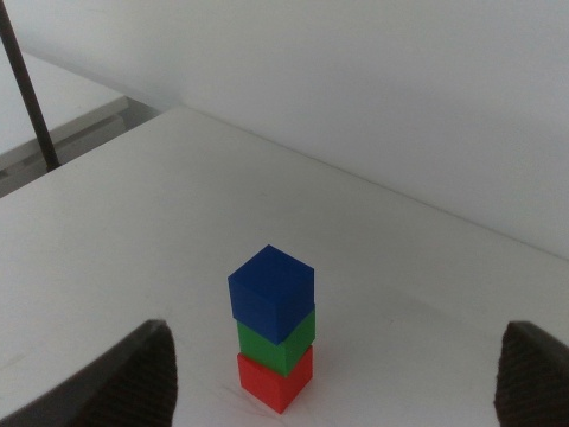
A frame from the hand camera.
From the hand's current position, the green cube seen at 279,356 is to the left.
Between the blue cube seen at 270,284 and the red cube seen at 276,389, the closer to the fingers is the blue cube.
From the lens, the green cube seen at 279,356 is about forty-five centimetres away.
